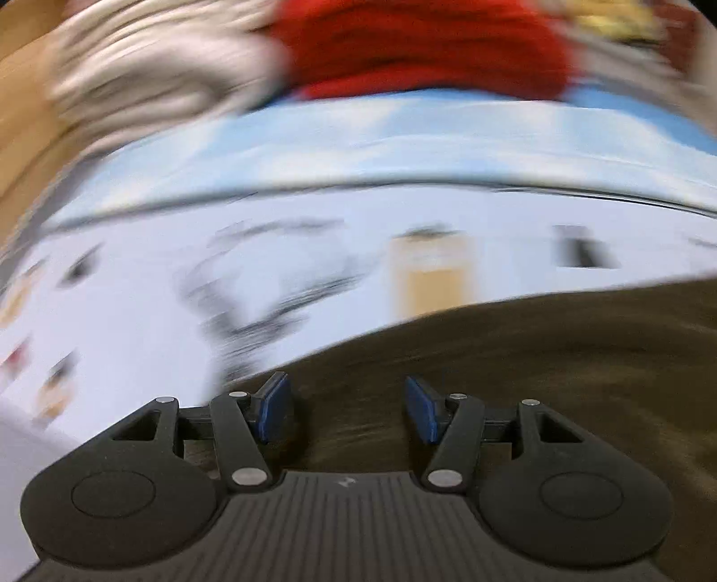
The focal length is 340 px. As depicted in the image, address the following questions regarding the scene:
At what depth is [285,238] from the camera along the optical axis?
319mm

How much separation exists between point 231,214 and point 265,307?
5.74 inches

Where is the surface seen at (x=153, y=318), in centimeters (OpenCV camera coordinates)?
(-18.6, 1.8, 27.7)

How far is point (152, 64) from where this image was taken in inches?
16.92

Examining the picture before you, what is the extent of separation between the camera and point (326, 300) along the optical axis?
271 mm

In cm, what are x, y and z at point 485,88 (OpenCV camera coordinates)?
(25.4, -39.8, 50.3)

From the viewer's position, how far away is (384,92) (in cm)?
52.2

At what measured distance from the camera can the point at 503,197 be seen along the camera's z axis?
0.336 metres

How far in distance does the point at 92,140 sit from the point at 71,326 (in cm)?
61.0

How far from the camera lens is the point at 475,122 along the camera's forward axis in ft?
1.431

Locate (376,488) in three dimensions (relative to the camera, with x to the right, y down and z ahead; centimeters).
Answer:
(0.5, 3.7, 5.8)

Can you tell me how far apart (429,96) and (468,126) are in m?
0.129

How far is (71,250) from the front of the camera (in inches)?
14.47

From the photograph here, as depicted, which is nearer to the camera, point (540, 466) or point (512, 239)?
point (540, 466)

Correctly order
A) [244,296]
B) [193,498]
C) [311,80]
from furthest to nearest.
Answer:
[311,80] > [244,296] > [193,498]

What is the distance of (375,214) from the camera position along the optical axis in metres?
0.328

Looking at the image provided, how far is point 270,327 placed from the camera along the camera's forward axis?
0.856 ft

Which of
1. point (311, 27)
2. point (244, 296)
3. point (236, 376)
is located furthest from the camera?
point (311, 27)

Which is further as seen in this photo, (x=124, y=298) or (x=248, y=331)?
(x=124, y=298)

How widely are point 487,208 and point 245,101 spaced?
1.480ft

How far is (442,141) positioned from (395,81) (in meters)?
0.216

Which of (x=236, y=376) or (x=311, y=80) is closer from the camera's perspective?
(x=236, y=376)

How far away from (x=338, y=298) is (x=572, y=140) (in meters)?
0.467
